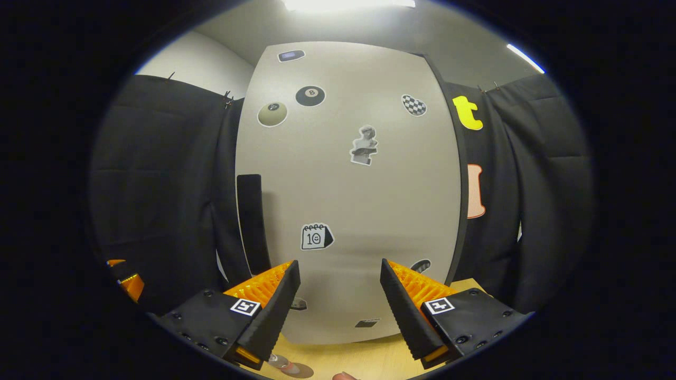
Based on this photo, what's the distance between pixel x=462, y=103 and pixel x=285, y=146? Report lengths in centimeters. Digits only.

107.1

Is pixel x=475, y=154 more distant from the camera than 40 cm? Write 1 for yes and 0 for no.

1

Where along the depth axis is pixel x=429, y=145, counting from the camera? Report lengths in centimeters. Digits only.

24.4

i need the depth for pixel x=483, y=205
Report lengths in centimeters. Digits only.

63.4

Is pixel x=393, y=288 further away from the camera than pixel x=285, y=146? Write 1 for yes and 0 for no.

0

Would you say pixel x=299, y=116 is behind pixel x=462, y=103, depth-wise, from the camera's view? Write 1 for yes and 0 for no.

0

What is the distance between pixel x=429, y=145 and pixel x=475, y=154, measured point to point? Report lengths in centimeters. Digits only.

70.5

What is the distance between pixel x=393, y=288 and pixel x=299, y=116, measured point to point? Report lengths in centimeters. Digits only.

26.5

